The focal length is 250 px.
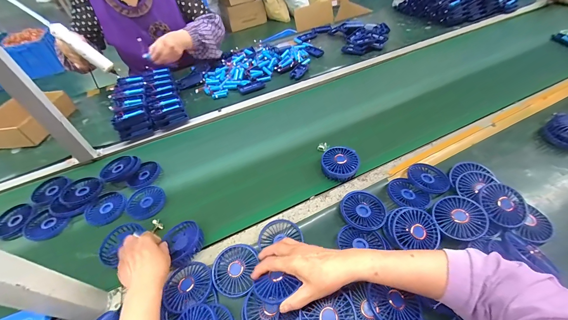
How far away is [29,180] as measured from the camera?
608 mm

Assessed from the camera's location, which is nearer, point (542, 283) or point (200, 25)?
point (542, 283)

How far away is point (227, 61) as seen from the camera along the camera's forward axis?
0.916 m

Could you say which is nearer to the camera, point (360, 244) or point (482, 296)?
point (482, 296)

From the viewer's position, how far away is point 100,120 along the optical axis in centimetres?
81.7

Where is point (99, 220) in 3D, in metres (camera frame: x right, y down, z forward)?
(-0.416, 0.135, 0.555)

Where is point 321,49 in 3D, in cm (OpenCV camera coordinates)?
(15.0, -44.4, 98.9)

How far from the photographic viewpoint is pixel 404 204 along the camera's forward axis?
511 millimetres

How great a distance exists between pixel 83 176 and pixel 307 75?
73.7 centimetres

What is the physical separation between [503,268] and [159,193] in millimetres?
647

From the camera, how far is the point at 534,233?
468 millimetres

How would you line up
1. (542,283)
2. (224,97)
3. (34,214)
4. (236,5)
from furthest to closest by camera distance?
1. (236,5)
2. (224,97)
3. (34,214)
4. (542,283)

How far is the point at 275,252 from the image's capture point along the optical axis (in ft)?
1.338

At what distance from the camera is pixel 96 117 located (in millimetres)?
826

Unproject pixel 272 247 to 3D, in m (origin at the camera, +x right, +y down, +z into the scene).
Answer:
(-0.020, 0.150, 0.423)

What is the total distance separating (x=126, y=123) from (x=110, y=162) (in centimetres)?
12.4

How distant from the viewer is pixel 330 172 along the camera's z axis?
1.855ft

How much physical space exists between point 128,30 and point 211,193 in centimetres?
64.0

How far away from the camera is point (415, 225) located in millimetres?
456

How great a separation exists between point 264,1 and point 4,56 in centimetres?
249.9

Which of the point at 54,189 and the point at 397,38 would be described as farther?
the point at 397,38

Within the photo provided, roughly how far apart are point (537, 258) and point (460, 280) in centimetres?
20.4

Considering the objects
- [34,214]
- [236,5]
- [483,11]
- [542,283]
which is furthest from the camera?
[236,5]
